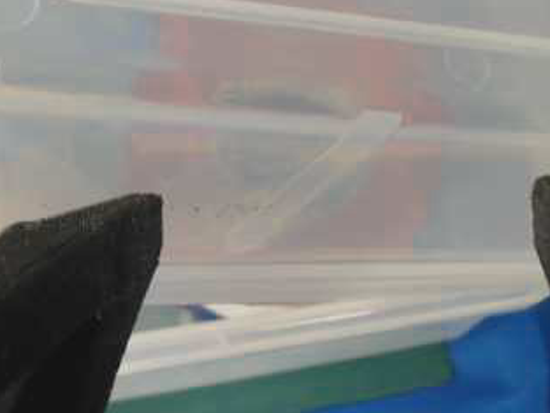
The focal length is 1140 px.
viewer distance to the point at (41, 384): 0.129m.
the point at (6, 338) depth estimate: 0.106m.
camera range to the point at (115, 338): 0.139m.
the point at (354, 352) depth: 0.327m.
